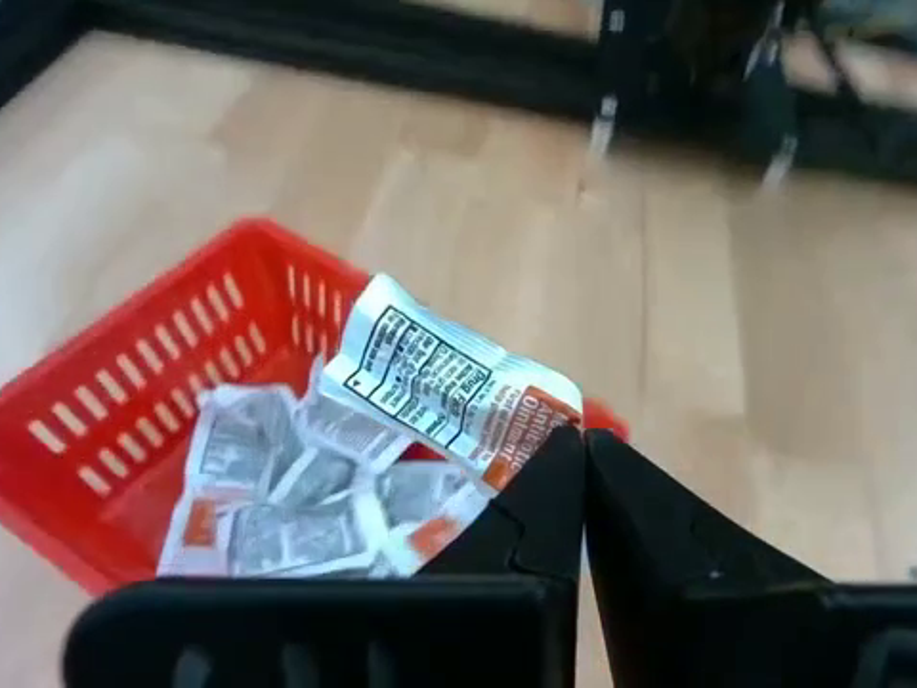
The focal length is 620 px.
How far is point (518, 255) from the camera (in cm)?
31.3
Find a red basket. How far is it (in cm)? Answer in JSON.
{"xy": [60, 455], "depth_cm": 18.5}
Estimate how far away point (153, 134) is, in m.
0.333
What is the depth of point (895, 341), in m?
0.313
